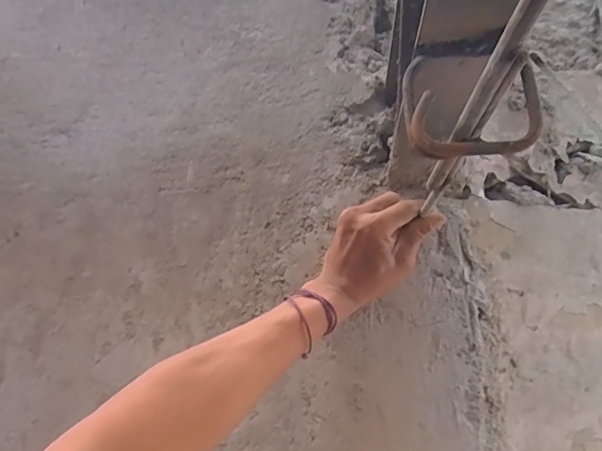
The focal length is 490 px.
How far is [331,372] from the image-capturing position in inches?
18.60

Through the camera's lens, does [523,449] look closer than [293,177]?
Yes

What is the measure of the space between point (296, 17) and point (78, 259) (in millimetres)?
383

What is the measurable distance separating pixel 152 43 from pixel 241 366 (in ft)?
1.434

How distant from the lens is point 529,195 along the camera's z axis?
0.545 meters

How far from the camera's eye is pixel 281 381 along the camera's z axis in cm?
47.4

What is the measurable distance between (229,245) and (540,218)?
13.44 inches

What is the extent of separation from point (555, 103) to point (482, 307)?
288 millimetres

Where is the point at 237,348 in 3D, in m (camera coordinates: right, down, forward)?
(-0.049, 0.094, 0.375)

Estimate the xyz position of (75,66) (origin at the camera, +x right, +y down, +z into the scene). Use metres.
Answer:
(-0.282, -0.198, 0.612)

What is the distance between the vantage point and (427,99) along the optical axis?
29.8 centimetres

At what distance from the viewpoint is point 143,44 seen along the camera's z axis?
0.612m

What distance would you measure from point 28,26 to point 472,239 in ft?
2.029

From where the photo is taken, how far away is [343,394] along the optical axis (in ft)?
1.527

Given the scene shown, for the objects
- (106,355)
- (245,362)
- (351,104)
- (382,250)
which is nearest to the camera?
(245,362)

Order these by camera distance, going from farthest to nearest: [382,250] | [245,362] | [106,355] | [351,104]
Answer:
[351,104] → [106,355] → [382,250] → [245,362]

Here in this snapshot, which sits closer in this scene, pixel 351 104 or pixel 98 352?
pixel 98 352

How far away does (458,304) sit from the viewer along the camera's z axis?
48.2 cm

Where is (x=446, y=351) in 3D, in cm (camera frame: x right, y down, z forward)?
(13.9, 12.1, 46.9)

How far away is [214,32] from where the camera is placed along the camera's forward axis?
60.9cm

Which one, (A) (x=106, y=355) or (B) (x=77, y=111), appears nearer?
(A) (x=106, y=355)

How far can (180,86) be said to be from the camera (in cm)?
59.1

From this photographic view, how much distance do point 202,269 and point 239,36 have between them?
29.3 centimetres
